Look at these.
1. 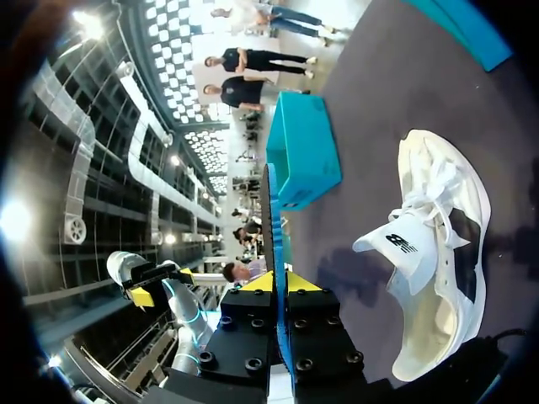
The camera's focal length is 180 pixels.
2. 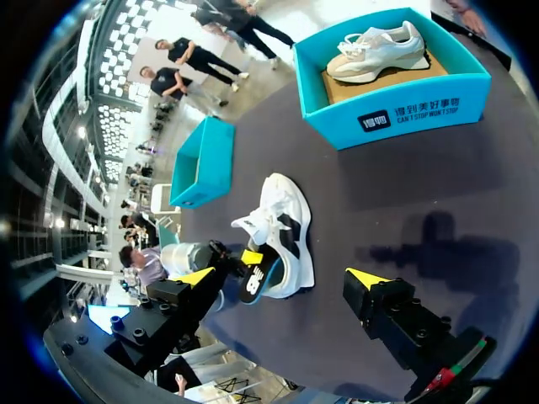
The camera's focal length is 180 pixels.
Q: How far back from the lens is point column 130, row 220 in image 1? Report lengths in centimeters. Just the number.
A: 401
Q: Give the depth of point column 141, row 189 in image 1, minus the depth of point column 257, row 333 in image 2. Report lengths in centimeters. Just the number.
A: 396
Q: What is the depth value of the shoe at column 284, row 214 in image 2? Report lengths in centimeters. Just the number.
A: 37
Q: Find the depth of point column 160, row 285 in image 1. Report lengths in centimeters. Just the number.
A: 26
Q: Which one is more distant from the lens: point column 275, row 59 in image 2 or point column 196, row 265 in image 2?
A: point column 275, row 59 in image 2
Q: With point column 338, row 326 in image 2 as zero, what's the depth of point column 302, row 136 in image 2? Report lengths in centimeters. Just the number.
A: 14
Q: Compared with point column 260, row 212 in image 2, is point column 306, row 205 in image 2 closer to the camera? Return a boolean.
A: False
